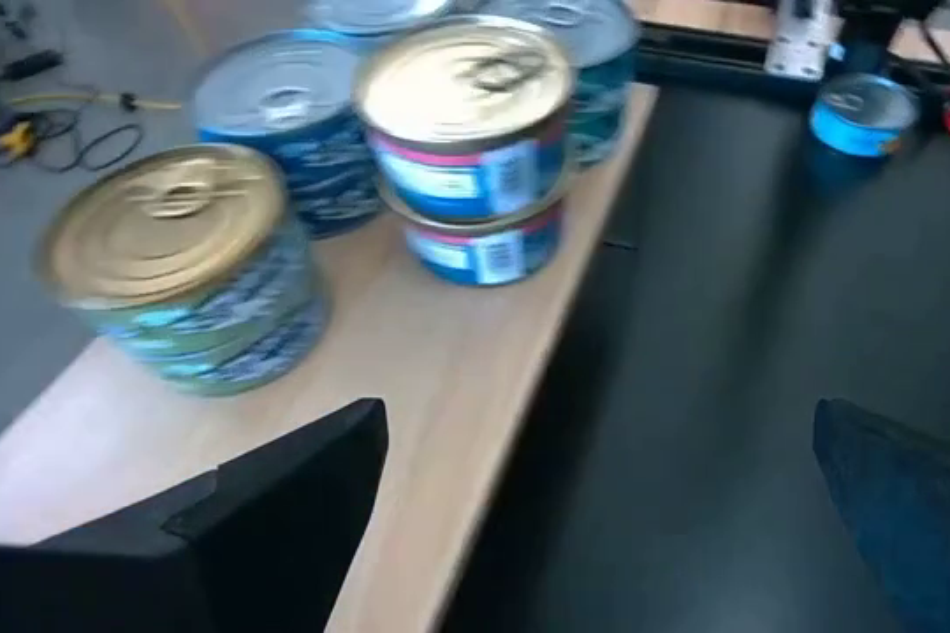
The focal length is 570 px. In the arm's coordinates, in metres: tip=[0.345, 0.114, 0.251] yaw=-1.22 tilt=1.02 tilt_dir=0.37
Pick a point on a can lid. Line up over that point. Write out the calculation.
Can lid: at (470, 80)
Where the gripper would land: below the picture
Offset right in the picture ≈ -0.043 m
Offset up in the picture ≈ 0.157 m
Picture right, in the arm's axes = (cos(yaw), sin(yaw)) = (cos(-1.22), sin(-1.22)) = (0.344, -0.939)
Picture up, in the arm's axes = (-sin(yaw), cos(yaw)) = (0.939, 0.344)
Move = offset right × picture right + offset up × picture up = -0.043 × (0.344, -0.939) + 0.157 × (0.939, 0.344) = (0.133, 0.094) m
New position = tip + move = (0.345, 0.114) + (0.133, 0.094) = (0.478, 0.208) m
Distance to move = √(0.133² + 0.094²) = 0.163 m
Lined up before the move (within 0.02 m)? 0.163 ≥ 0.02, so no
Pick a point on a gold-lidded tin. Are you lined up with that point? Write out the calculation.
Gold-lidded tin: at (178, 257)
Where the gripper would land: below the picture
Offset right in the picture ≈ -0.144 m
Offset up in the picture ≈ 0.089 m
Picture right, in the arm's axes = (cos(yaw), sin(yaw)) = (cos(-1.22), sin(-1.22)) = (0.344, -0.939)
Picture up, in the arm's axes = (-sin(yaw), cos(yaw)) = (0.939, 0.344)
Move = offset right × picture right + offset up × picture up = -0.144 × (0.344, -0.939) + 0.089 × (0.939, 0.344) = (0.034, 0.166) m
New position = tip + move = (0.345, 0.114) + (0.034, 0.166) = (0.379, 0.280) m
Distance to move = √(0.034² + 0.166²) = 0.169 m
Lined up (within 0.02 m)? 0.169 ≥ 0.02, so no
